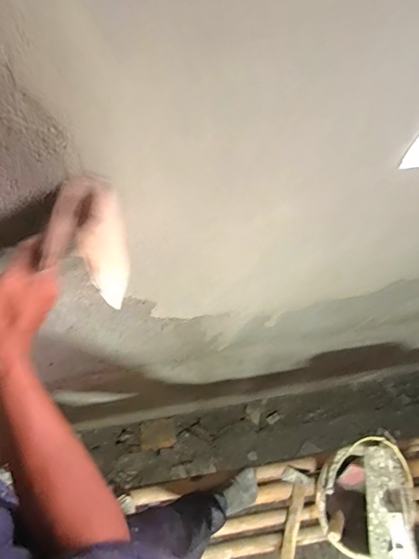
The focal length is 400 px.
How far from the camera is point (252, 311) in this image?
83.9 centimetres

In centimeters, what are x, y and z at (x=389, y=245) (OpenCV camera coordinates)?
(29.4, -5.2, 67.6)

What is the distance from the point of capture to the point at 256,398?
2.372 m

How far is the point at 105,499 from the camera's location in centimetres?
35.8

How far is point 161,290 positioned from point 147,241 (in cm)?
16.6

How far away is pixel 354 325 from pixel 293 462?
17.40 inches

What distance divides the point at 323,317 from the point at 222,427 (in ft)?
5.381

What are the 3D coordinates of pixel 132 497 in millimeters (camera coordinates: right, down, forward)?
(-221, 628, 1079)

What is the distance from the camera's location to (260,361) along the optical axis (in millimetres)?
1319

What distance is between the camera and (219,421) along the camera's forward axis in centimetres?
240.3

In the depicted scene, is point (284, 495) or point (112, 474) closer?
point (284, 495)

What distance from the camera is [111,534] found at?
34.0cm

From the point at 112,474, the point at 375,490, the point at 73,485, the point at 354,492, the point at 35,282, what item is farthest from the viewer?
the point at 112,474

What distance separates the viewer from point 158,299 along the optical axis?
699mm

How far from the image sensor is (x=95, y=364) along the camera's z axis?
1.012m

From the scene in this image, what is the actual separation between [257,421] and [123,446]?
845mm

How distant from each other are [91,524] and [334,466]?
793 millimetres

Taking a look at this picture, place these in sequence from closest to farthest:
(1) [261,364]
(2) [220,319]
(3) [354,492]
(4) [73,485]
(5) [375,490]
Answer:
(4) [73,485] → (2) [220,319] → (5) [375,490] → (3) [354,492] → (1) [261,364]

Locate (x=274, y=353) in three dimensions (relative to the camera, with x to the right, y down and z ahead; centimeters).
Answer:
(20.4, 23.9, 125.3)

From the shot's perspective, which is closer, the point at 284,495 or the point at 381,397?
the point at 284,495

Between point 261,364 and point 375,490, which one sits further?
point 261,364

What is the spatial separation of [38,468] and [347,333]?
3.273 ft

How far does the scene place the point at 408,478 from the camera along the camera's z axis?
0.965 metres
